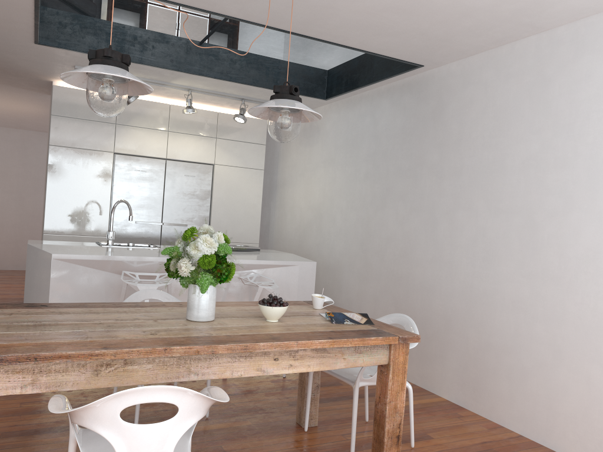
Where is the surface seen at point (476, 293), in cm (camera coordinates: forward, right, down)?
(361, 121, 47)

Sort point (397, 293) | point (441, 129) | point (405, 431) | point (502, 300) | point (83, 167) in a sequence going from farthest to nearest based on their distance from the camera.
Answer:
1. point (83, 167)
2. point (397, 293)
3. point (441, 129)
4. point (502, 300)
5. point (405, 431)

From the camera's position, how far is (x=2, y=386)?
5.57 ft

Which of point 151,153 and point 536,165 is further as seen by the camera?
point 151,153

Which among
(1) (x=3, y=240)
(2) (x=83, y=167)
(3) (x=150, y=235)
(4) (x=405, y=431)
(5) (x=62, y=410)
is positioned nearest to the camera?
(5) (x=62, y=410)

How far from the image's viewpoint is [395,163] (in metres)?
4.52

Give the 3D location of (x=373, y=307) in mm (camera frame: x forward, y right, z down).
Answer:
(4685, 642, 732)

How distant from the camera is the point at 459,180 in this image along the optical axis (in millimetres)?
3828

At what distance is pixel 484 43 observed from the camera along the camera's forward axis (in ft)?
11.6

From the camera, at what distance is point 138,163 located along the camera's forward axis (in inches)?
227

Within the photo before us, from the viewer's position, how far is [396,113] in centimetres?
455

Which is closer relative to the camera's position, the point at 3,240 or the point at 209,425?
the point at 209,425

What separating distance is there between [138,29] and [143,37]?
0.08m

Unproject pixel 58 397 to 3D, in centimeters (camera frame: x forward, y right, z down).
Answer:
(172, -80, 57)

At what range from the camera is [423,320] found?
4.08 metres

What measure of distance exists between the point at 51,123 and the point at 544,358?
495 centimetres

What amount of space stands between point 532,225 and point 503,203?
0.91 ft

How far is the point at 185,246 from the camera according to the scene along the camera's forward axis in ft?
7.53

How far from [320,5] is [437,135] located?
1.49 meters

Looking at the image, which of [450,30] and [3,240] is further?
[3,240]

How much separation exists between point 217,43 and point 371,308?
2.81m

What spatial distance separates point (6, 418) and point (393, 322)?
2.28m

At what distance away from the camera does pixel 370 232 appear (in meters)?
4.79
